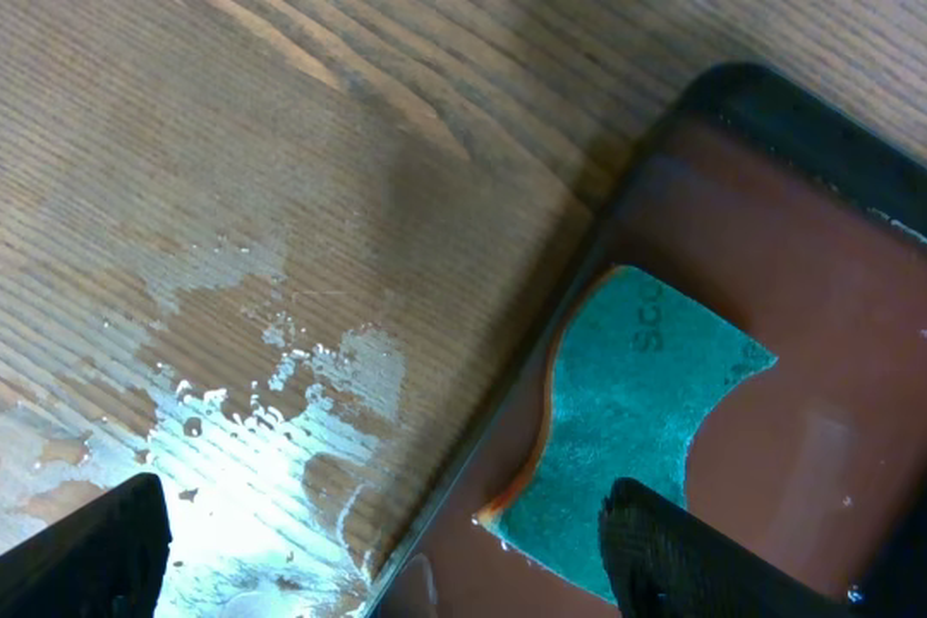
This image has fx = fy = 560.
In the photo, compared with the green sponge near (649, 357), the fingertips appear lower.
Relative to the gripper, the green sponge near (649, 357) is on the right.
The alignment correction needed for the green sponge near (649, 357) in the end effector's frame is 0.098 m to the right and 0.034 m down.
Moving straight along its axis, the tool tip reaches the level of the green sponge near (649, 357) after 0.106 m.
